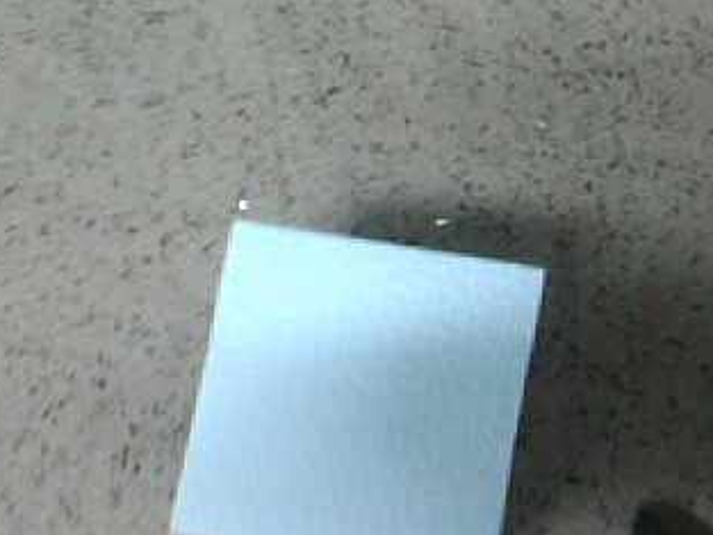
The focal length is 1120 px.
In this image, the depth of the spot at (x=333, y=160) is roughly 281 millimeters.
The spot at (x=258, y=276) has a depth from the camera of 214 millimeters.
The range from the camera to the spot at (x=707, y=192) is 267 millimeters.
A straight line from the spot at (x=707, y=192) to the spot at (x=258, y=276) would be 115 millimeters long.
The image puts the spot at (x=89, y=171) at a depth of 289 millimeters.
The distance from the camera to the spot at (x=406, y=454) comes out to 203 millimeters.
